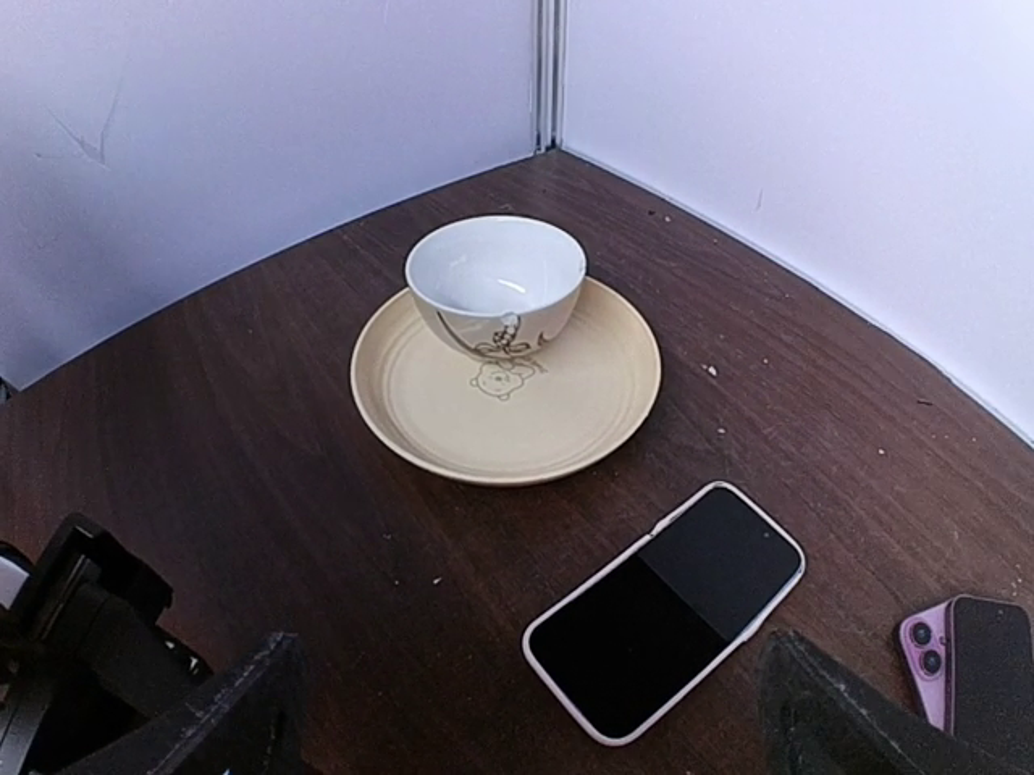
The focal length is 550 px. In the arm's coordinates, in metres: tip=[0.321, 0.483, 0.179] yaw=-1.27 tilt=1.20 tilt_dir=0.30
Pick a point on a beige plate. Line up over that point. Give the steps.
Beige plate: at (525, 420)
Going straight down, the gripper lands at: (532, 761)
Offset right in the image ≈ -0.002 m
Offset up in the image ≈ 0.200 m
Image right, in the arm's axes = (cos(yaw), sin(yaw)) = (cos(-1.27), sin(-1.27)) = (0.296, -0.955)
Image up, in the arm's axes = (-sin(yaw), cos(yaw)) = (0.955, 0.296)
Move = offset right * image right + offset up * image up = -0.002 * (0.296, -0.955) + 0.200 * (0.955, 0.296) = (0.190, 0.061) m
Target = tip + move = (0.321, 0.483) + (0.190, 0.061) = (0.511, 0.544) m
Distance to move = sqrt(0.190^2 + 0.061^2) = 0.200 m
Lined up to begin with (within 0.02 m)? 0.200 >= 0.02, so no
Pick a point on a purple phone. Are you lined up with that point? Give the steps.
Purple phone: at (924, 630)
Going straight down, the gripper lands at: (532, 761)
Offset right in the image ≈ 0.221 m
Offset up in the image ≈ 0.037 m
Image right, in the arm's axes = (cos(yaw), sin(yaw)) = (cos(-1.27), sin(-1.27)) = (0.296, -0.955)
Image up, in the arm's axes = (-sin(yaw), cos(yaw)) = (0.955, 0.296)
Move = offset right * image right + offset up * image up = 0.221 * (0.296, -0.955) + 0.037 * (0.955, 0.296) = (0.101, -0.200) m
Target = tip + move = (0.321, 0.483) + (0.101, -0.200) = (0.422, 0.283) m
Distance to move = sqrt(0.101^2 + (-0.200)^2) = 0.224 m
Lined up (within 0.02 m)? 0.224 >= 0.02, so no
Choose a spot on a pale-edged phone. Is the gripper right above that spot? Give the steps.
Pale-edged phone: at (640, 633)
Going straight down, the gripper lands at: (532, 761)
Offset right in the image ≈ 0.053 m
Offset up in the image ≈ 0.060 m
Image right, in the arm's axes = (cos(yaw), sin(yaw)) = (cos(-1.27), sin(-1.27)) = (0.296, -0.955)
Image up, in the arm's axes = (-sin(yaw), cos(yaw)) = (0.955, 0.296)
Move = offset right * image right + offset up * image up = 0.053 * (0.296, -0.955) + 0.060 * (0.955, 0.296) = (0.073, -0.033) m
Target = tip + move = (0.321, 0.483) + (0.073, -0.033) = (0.394, 0.450) m
Distance to move = sqrt(0.073^2 + (-0.033)^2) = 0.080 m
Lined up (within 0.02 m)? 0.080 >= 0.02, so no
